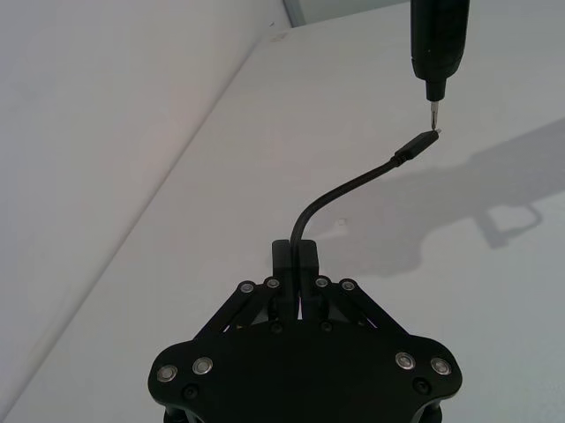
Please tell me the depth of the spot at pixel <208, 387> as seen from the camera. I need it in centimeters. Digits only.
Answer: 9.6
Please tell me the depth of the spot at pixel <403, 65> as seen from the camera. I need it in centimeters. Digits only.
Answer: 43.6
Please tell me the depth of the spot at pixel <509, 240> as seen from the camera. I need it in centimeters. Digits only.
Answer: 24.4
